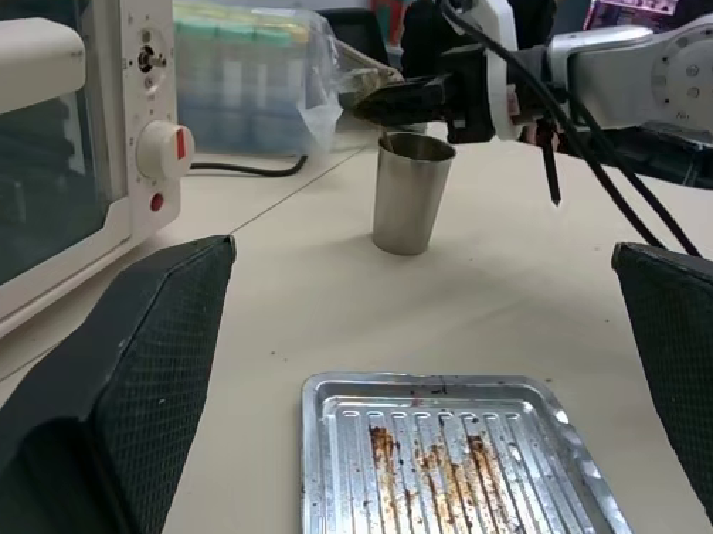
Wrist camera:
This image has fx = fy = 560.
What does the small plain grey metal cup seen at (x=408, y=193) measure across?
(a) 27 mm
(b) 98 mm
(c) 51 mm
c
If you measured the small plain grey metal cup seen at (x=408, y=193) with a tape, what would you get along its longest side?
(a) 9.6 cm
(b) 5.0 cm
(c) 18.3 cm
a
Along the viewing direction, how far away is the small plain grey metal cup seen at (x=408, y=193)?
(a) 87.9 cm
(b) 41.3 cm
b
